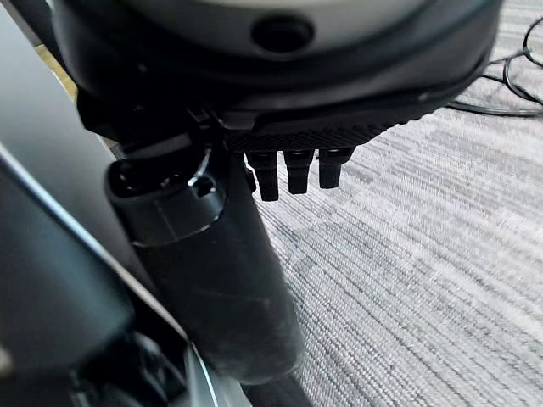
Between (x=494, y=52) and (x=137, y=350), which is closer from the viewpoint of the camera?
(x=137, y=350)

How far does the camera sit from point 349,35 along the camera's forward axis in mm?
43

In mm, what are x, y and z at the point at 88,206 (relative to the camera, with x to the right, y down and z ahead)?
(-46, -1, 65)

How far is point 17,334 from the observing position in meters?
0.05

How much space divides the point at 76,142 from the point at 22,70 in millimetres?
20

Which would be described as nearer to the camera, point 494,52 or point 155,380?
point 155,380

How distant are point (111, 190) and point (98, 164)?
0.075 feet

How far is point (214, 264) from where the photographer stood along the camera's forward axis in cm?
6.9

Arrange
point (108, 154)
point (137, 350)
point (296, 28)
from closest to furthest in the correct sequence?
point (296, 28) < point (137, 350) < point (108, 154)

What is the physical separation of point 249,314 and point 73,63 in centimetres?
7.4

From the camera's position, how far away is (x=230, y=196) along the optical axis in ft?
0.22

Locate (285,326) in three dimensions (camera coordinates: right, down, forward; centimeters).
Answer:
(0.5, 4.0, 8.9)

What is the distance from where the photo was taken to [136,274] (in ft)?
0.24

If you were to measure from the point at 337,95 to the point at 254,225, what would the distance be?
0.132ft

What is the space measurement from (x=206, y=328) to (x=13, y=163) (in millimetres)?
65

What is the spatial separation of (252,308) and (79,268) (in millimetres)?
46

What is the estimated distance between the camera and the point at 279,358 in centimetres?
9.3

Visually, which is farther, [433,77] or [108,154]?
[108,154]

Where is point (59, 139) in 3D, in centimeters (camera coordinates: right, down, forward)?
(-5.6, -1.9, 6.8)

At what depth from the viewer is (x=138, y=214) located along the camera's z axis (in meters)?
0.06

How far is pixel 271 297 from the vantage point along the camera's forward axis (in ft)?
0.27

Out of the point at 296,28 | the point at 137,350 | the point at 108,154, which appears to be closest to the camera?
the point at 296,28

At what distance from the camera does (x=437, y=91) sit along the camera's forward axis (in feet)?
0.17
